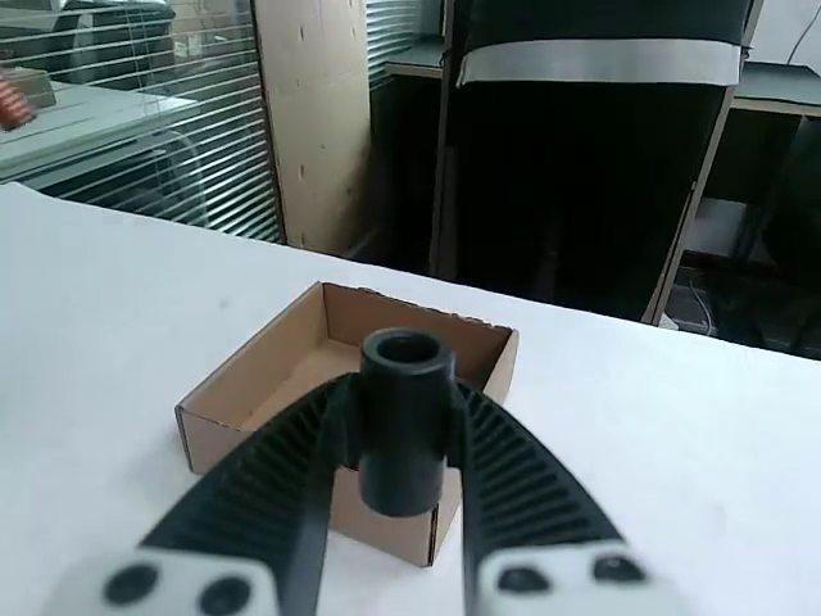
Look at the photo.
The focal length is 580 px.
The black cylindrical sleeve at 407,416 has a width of 2.0cm.
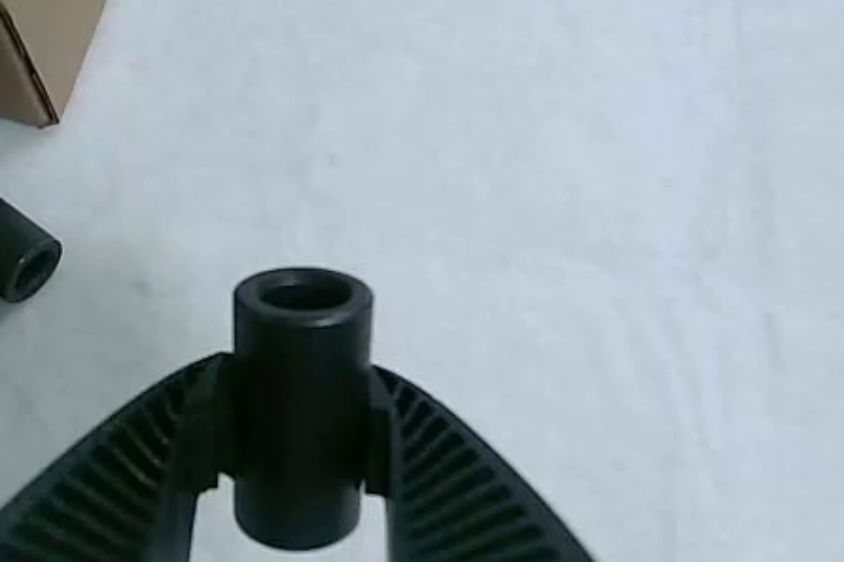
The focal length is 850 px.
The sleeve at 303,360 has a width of 2.4cm.
